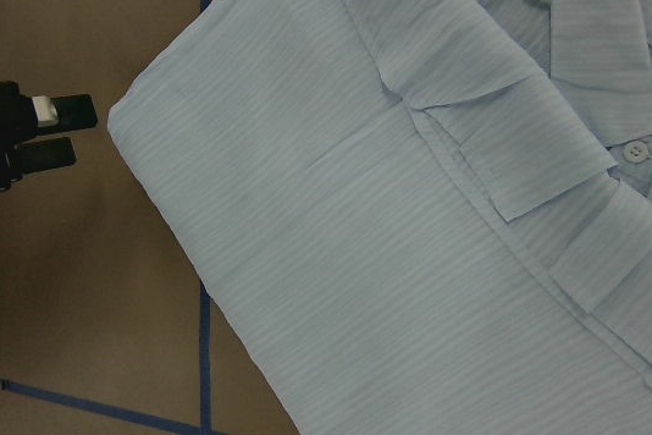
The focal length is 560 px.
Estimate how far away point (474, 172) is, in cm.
35.4
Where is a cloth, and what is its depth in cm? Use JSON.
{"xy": [412, 235], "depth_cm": 36.9}
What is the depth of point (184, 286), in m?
0.449
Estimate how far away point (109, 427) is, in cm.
48.6
